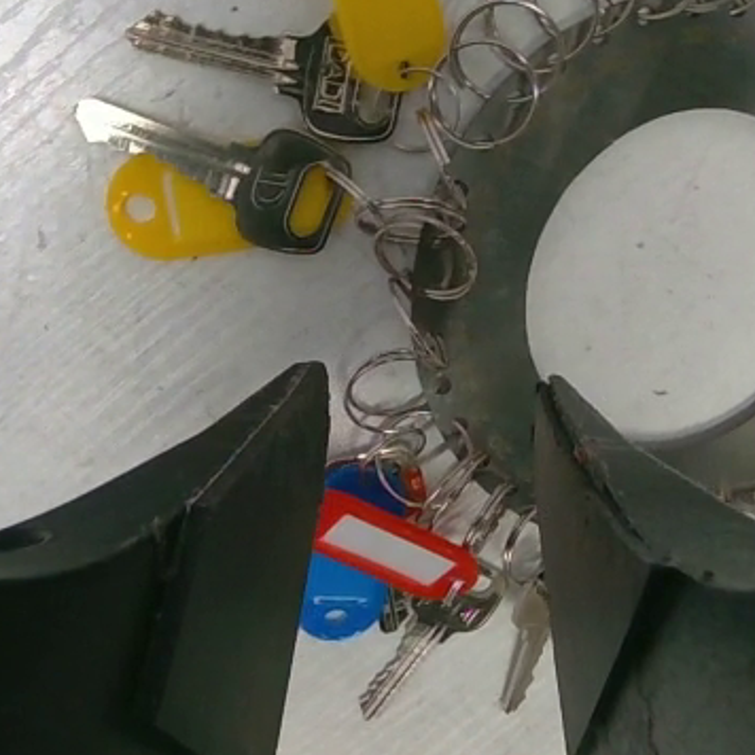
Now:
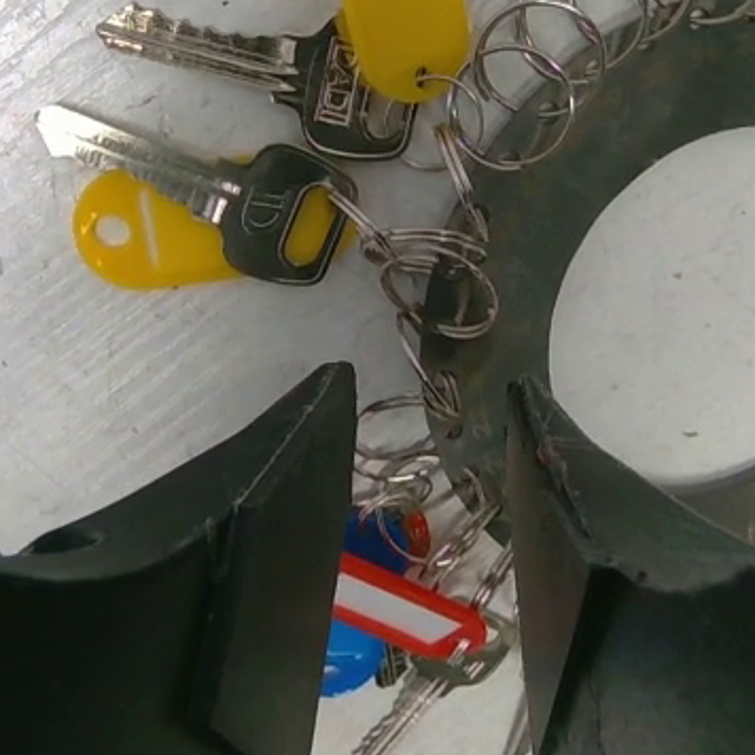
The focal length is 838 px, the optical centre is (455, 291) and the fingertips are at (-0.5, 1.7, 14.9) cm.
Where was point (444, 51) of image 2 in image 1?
[423, 47]
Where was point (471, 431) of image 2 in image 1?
[459, 387]
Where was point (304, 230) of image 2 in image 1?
[306, 204]
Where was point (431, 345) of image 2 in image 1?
[421, 308]
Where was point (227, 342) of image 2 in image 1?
[240, 307]
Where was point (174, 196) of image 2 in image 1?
[194, 176]
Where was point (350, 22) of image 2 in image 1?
[342, 23]
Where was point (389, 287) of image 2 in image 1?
[381, 255]
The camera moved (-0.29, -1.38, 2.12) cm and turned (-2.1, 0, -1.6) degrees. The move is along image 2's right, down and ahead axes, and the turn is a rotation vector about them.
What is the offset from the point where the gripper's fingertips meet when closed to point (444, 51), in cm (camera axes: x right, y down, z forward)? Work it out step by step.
In image 1: (423, 47)
Lens distortion: small
Corrected for the turn = (423, 47) rotated by (2.1, 0, 1.6) degrees = (430, 12)
Shift in y = 12 − 51 = -39 px
Pixels from centre = 12 − 291 = -279 px
Depth = (focal length × move down − pixels from centre × move ahead) ÷ shift = (838 × (-1.38) − (-279) × 2.12) ÷ (-39) = (-1156.44 − (-591.48)) ÷ (-39) = -564.96 ÷ (-39) = 14.5 cm
Right of the camera = (x − centre x) × depth ÷ focal length = (444 − 455) × 14.5 ÷ 838 = -0.2 cm
Down from the camera = (y − centre y) × depth ÷ focal length = (51 − 291) × 14.5 ÷ 838 = -4.2 cm
From the fingertips = (right, down, depth) − fingertips = (-0.2, -4.2, 14.5) − (-0.5, 1.7, 14.9) = (0.3, -5.9, -0.4) cm
Is that point where the fingertips would close? no
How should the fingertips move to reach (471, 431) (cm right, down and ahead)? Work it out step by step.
In image 1: (459, 387)
Lens distortion: small
Corrected for the turn = (459, 387) rotated by (2.1, 0, 1.6) degrees = (457, 356)
Shift in y = 356 − 431 = -75 px
Pixels from centre = 356 − 291 = 65 px
Depth = (focal length × move down − pixels from centre × move ahead) ÷ shift = (838 × (-1.38) − 65 × 2.12) ÷ (-75) = (-1156.44 − 137.8) ÷ (-75) = -1294.24 ÷ (-75) = 17.3 cm
Right of the camera = (x − centre x) × depth ÷ focal length = (471 − 455) × 17.3 ÷ 838 = 0.3 cm
Down from the camera = (y − centre y) × depth ÷ focal length = (431 − 291) × 17.3 ÷ 838 = 2.9 cm
From the fingertips = (right, down, depth) − fingertips = (0.3, 2.9, 17.3) − (-0.5, 1.7, 14.9) = (0.8, 1.2, 2.4) cm
Is that point where the fingertips would close? no
